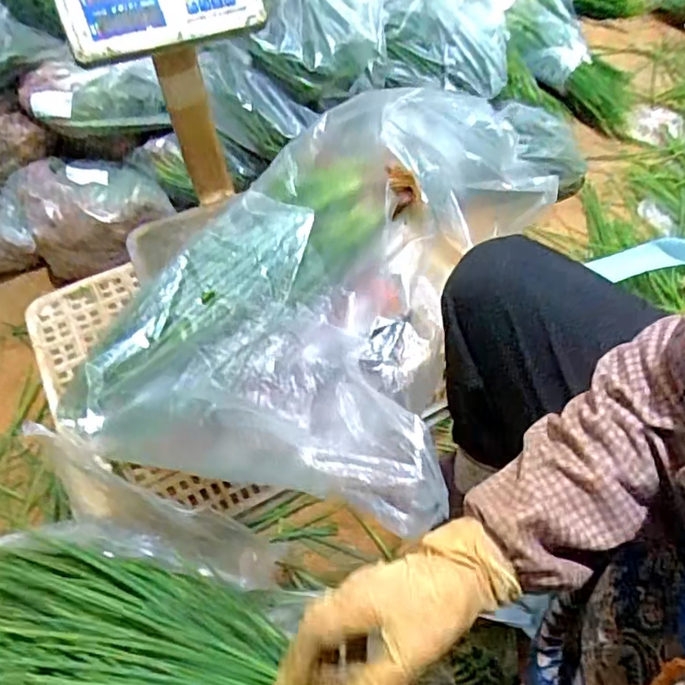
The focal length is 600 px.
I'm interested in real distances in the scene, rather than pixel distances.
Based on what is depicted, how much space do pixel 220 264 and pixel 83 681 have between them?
0.41 metres

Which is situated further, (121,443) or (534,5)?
(534,5)

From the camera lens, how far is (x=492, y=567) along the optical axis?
0.35m

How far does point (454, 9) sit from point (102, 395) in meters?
1.05

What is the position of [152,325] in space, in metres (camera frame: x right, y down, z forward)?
(-0.189, -0.016, 0.605)

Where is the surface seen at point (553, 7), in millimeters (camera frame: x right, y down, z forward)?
(504, -799, 1449)

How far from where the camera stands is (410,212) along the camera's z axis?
749 millimetres

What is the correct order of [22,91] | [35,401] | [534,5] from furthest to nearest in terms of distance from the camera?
[534,5] > [22,91] > [35,401]

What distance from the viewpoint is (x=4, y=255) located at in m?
1.15

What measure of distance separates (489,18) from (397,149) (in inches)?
33.56

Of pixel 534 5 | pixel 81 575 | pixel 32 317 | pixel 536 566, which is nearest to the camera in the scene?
pixel 536 566

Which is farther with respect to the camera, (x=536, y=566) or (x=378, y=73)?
(x=378, y=73)

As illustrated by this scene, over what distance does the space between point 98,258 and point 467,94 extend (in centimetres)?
77.2

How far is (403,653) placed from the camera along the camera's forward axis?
0.34 m

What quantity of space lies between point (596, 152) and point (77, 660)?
1.28 m

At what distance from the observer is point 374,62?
1.14 metres

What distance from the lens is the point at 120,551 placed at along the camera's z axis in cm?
64.2

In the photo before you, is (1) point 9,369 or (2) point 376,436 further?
(1) point 9,369

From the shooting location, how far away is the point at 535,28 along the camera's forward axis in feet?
4.56

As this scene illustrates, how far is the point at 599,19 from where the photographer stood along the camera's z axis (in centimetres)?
142.1

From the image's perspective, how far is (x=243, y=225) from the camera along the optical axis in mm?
647

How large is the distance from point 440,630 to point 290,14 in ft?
3.30

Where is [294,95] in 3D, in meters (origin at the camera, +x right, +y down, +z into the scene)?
(-0.084, -0.433, 1.076)
